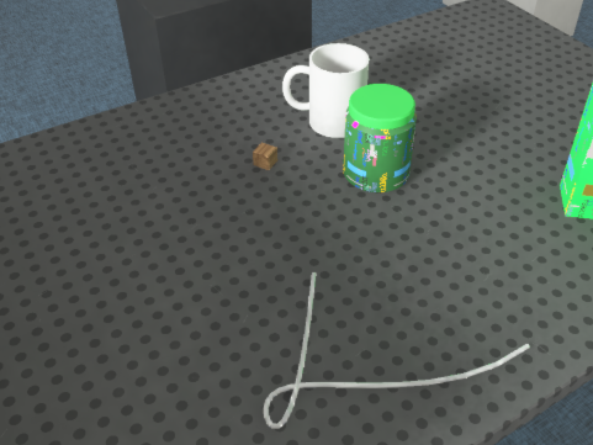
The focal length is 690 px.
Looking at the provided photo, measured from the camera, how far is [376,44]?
1139 mm

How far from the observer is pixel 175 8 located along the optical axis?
178.6 cm

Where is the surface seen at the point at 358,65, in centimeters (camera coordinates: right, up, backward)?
(8.5, 21.7, -94.8)

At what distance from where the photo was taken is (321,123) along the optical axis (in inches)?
37.36

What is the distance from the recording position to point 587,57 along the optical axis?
110.6 cm

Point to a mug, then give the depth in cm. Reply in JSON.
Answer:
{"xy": [331, 85], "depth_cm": 89.9}

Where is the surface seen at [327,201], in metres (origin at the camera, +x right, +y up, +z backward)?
(0.039, 0.026, -0.860)

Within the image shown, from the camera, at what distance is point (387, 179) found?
33.42 inches

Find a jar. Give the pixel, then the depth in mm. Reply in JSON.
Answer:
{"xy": [379, 137], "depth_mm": 804}

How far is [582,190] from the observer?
31.62 inches

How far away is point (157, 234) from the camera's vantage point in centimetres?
82.2

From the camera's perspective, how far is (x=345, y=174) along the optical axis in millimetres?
880

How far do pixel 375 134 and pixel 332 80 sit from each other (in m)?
0.130

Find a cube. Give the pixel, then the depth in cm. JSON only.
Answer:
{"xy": [265, 155], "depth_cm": 89.0}

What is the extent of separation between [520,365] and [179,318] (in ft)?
1.153

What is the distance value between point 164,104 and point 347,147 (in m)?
0.316
